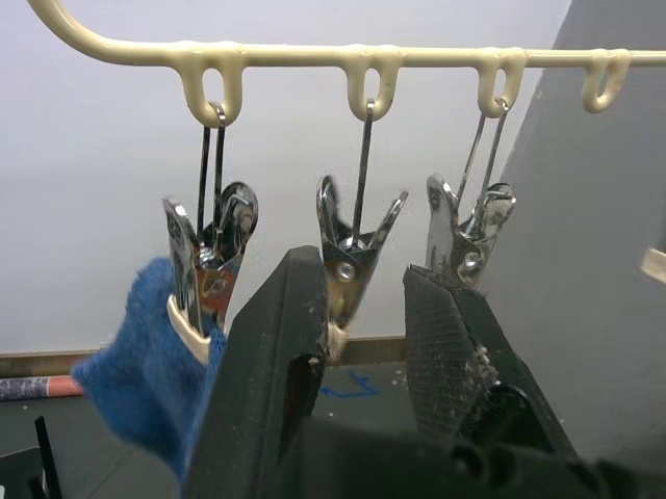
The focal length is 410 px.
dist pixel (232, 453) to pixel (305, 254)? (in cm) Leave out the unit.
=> 4.6
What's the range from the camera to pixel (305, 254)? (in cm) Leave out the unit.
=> 9.4
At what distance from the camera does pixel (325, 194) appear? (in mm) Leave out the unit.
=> 173
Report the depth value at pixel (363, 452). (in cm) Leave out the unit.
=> 5.3
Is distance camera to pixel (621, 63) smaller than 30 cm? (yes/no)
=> yes
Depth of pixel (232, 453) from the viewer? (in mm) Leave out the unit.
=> 57
